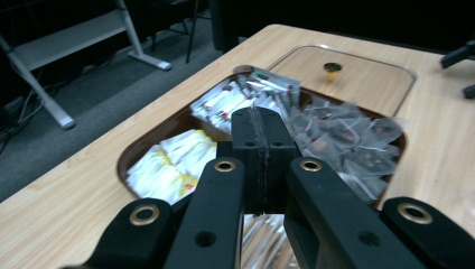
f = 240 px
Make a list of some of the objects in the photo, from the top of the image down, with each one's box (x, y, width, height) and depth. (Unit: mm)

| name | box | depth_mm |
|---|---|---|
| small gold cup | [324, 63, 19, 19] | 429 |
| brown plastic tray | [117, 66, 290, 131] | 339 |
| clear plastic packet | [327, 102, 39, 18] | 291 |
| clear plastic packet | [304, 105, 37, 16] | 311 |
| clear plastic packet | [287, 108, 26, 28] | 299 |
| clear plastic packet | [361, 118, 43, 30] | 276 |
| clear plastic packet | [325, 118, 47, 32] | 270 |
| clear plastic packet | [301, 133, 42, 37] | 257 |
| clear plastic packet | [345, 147, 52, 29] | 251 |
| clear plastic packet | [338, 173, 50, 31] | 226 |

